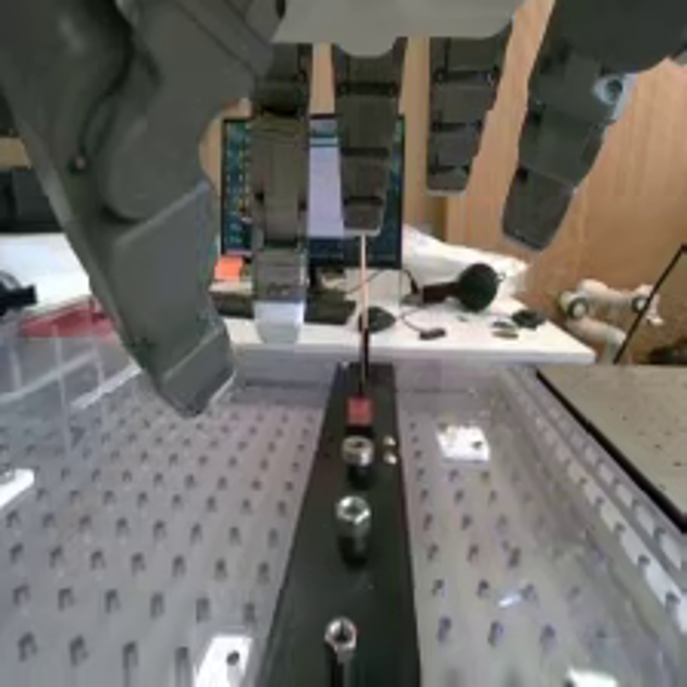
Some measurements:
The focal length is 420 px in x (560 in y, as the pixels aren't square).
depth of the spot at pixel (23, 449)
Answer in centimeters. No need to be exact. 35
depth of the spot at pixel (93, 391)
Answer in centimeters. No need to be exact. 46
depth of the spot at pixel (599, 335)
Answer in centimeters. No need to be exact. 258
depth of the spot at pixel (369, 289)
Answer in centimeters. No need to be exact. 137
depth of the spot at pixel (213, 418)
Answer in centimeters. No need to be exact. 40
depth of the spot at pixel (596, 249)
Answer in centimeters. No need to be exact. 276
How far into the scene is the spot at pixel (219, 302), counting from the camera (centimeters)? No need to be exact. 115
